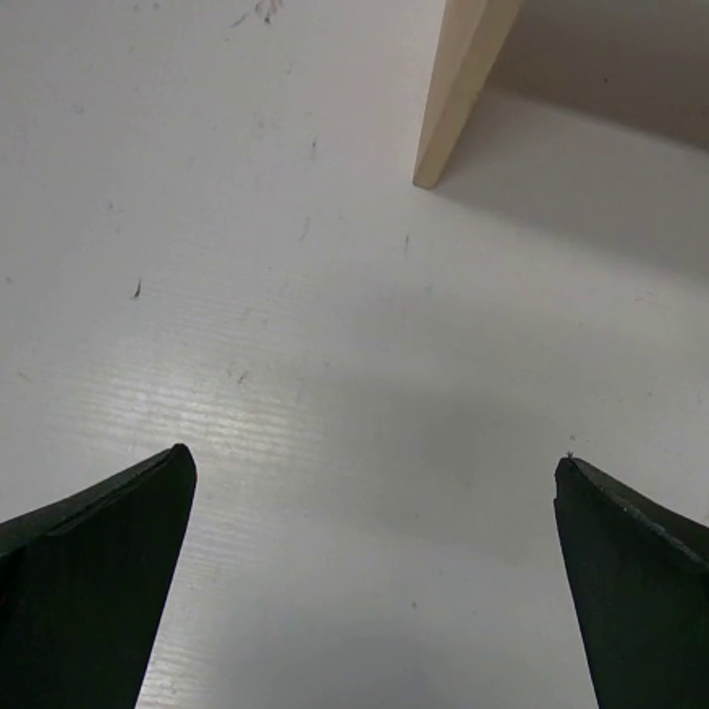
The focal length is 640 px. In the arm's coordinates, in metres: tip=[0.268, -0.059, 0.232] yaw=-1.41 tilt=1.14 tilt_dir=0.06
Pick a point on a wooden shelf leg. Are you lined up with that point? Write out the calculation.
Wooden shelf leg: at (476, 25)
Going straight down, the gripper lands at: (302, 516)
Error right in the image ≈ 0.057 m
Error up in the image ≈ 0.212 m
Image right, in the arm's axes = (cos(yaw), sin(yaw)) = (cos(-1.41), sin(-1.41)) = (0.160, -0.987)
Image up, in the arm's axes = (-sin(yaw), cos(yaw)) = (0.987, 0.160)
Move = error right * image right + error up * image up = 0.057 * (0.160, -0.987) + 0.212 * (0.987, 0.160) = (0.218, -0.022) m
New position = tip + move = (0.268, -0.059) + (0.218, -0.022) = (0.486, -0.081) m
Distance to move = sqrt(0.218^2 + (-0.022)^2) = 0.219 m
Lined up (within 0.02 m)? 0.219 >= 0.02, so no
